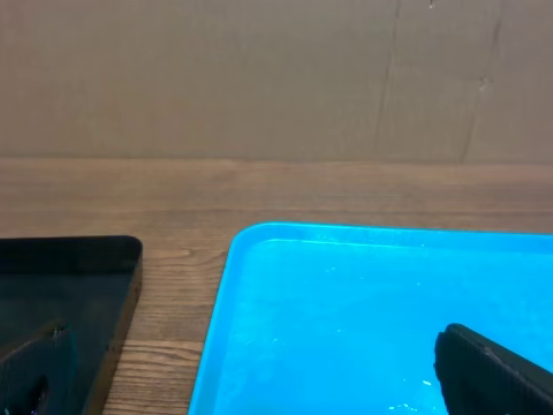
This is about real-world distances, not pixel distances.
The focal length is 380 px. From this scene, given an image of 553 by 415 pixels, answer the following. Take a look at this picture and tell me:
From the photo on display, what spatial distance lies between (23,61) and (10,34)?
39 mm

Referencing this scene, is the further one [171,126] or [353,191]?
[171,126]

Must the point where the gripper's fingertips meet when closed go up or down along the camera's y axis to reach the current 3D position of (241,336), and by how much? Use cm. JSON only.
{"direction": "down", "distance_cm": 6.9}

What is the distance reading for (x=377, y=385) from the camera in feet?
0.872

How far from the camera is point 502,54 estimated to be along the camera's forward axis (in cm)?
54.7

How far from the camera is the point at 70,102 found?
580 mm

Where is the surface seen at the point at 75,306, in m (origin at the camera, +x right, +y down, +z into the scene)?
(-0.177, 0.087, 0.319)

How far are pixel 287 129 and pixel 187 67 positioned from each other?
0.180 metres

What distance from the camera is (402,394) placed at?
0.261 m

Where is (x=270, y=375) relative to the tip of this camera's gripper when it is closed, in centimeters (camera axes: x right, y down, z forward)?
(0.1, 8.7, 17.4)

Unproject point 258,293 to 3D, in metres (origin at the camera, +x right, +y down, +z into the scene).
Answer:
(-0.017, 0.078, 0.342)

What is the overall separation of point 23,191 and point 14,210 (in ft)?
0.174

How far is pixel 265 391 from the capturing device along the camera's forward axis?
258 millimetres

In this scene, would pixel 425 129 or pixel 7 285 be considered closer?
pixel 7 285

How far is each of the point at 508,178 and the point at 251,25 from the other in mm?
439

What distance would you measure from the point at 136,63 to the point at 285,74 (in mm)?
224

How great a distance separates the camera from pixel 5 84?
56.6cm

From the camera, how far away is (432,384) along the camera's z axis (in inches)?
10.58

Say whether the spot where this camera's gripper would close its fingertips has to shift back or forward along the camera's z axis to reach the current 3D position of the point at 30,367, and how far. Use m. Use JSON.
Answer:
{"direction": "back", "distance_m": 0.021}

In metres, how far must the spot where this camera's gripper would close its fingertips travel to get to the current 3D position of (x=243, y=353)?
0.207

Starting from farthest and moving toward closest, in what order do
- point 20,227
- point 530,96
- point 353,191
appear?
point 530,96 → point 353,191 → point 20,227

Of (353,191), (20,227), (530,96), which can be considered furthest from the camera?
(530,96)

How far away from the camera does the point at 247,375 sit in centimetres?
26.9

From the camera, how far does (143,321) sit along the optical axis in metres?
0.313

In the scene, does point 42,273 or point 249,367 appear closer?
point 249,367

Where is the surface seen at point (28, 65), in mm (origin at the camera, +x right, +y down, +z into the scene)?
(-381, -219, 552)

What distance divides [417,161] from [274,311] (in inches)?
16.16
